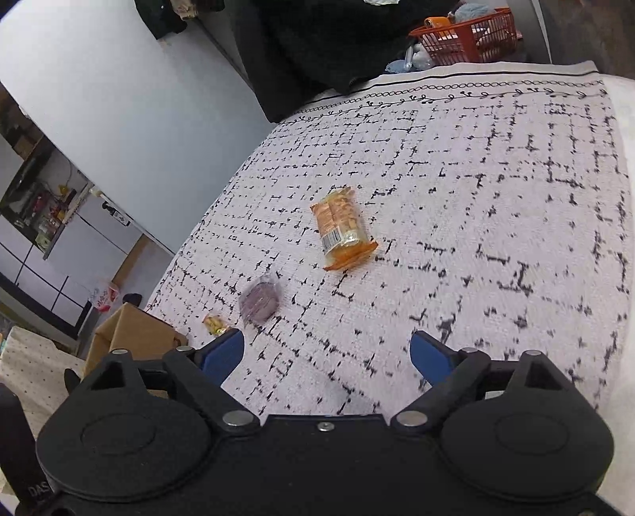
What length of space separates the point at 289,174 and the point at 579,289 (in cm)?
38.5

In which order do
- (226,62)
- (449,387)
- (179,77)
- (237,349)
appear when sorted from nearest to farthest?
(449,387) < (237,349) < (179,77) < (226,62)

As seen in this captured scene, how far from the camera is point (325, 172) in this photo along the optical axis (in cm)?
37.1

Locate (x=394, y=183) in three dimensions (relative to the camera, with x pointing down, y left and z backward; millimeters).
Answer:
(-79, -69, -285)

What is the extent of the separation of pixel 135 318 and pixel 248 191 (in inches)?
11.09

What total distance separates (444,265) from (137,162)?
1.414 m

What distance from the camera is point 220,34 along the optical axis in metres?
1.090

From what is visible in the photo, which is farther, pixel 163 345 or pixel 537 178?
pixel 163 345

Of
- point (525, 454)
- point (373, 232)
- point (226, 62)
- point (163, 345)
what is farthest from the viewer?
point (226, 62)

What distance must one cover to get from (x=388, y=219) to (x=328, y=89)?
0.403 m

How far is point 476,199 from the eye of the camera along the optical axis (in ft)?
0.698

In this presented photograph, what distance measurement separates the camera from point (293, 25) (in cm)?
40.4

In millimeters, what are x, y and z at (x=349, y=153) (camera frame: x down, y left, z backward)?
(-138, -31, -359)

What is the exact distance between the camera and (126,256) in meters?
2.176

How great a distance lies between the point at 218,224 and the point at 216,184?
42.46 inches

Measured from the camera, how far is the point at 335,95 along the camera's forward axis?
19.25 inches

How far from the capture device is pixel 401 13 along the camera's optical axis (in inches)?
16.13

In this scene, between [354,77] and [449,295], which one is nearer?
[449,295]

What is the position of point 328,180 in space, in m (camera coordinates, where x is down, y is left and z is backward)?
(-0.100, -0.004, -0.354)

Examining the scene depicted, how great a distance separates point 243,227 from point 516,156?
35.6 cm

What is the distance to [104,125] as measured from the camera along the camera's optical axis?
951 millimetres

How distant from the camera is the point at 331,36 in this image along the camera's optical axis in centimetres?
42.2

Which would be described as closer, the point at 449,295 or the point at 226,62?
the point at 449,295
